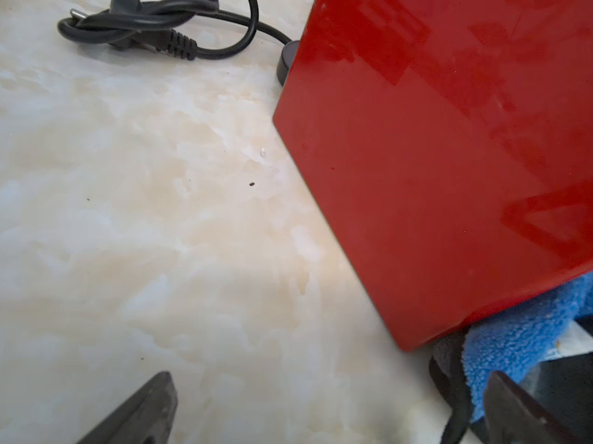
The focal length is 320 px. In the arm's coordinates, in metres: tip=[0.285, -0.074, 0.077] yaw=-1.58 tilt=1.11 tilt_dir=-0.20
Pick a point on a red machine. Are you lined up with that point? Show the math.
Red machine: pixel (530, 107)
Where the gripper would land if lowered straight down: (279, 410)
Gap right in the picture ≈ 0.047 m
Gap up in the picture ≈ 0.072 m
Picture right, in the arm's axes = (cos(yaw), sin(yaw)) = (cos(-1.58), sin(-1.58)) = (-0.009, -1.000)
Picture up, in the arm's axes = (-sin(yaw), cos(yaw)) = (1.000, -0.009)
Move = gap right × picture right + gap up × picture up = 0.047 × (-0.009, -1.000) + 0.072 × (1.000, -0.009) = (0.072, -0.048) m
Target = tip + move = (0.285, -0.074) + (0.072, -0.048) = (0.357, -0.122) m
Length of the move = √(0.072² + (-0.048)²) = 0.087 m
Lined up (within 0.02 m)? 0.087 ≥ 0.02, so no
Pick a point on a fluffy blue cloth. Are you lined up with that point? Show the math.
Fluffy blue cloth: pixel (518, 335)
Where the gripper would land if lowered straight down: (279, 410)
Gap right in the picture ≈ 0.076 m
Gap up in the picture ≈ 0.020 m
Picture right, in the arm's axes = (cos(yaw), sin(yaw)) = (cos(-1.58), sin(-1.58)) = (-0.009, -1.000)
Picture up, in the arm's axes = (-sin(yaw), cos(yaw)) = (1.000, -0.009)
Move = gap right × picture right + gap up × picture up = 0.076 × (-0.009, -1.000) + 0.020 × (1.000, -0.009) = (0.019, -0.076) m
Target = tip + move = (0.285, -0.074) + (0.019, -0.076) = (0.304, -0.150) m
Length of the move = √(0.019² + (-0.076)²) = 0.078 m
Lined up (within 0.02 m)? 0.078 ≥ 0.02, so no
